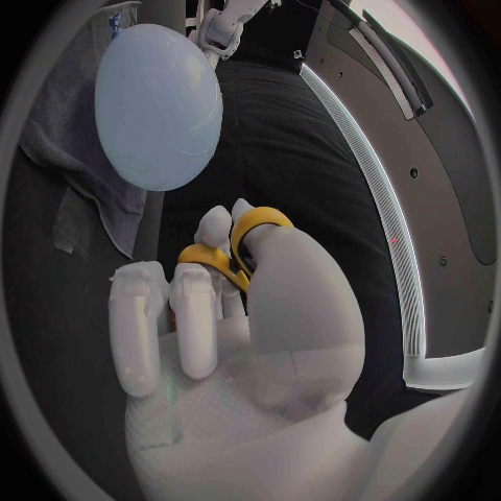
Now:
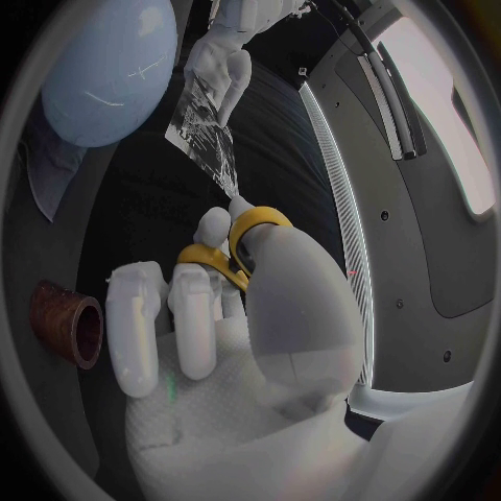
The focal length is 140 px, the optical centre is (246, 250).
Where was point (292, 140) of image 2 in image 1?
[308, 126]
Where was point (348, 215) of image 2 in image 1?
[378, 182]
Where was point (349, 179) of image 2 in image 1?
[370, 145]
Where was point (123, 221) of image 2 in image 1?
[175, 248]
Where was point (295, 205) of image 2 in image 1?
[326, 188]
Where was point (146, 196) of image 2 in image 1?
[191, 221]
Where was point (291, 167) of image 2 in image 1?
[314, 153]
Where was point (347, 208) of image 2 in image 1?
[375, 174]
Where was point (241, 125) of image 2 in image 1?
[258, 130]
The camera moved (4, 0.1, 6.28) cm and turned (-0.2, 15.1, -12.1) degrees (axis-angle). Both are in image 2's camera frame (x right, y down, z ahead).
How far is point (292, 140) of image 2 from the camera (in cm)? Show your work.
Same point in image 1: (308, 126)
Lens distortion: too large to triangulate
Estimated depth ≈ 118.8 cm
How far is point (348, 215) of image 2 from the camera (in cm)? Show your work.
Same point in image 1: (378, 182)
Lens distortion: too large to triangulate
Estimated depth ≈ 118.1 cm
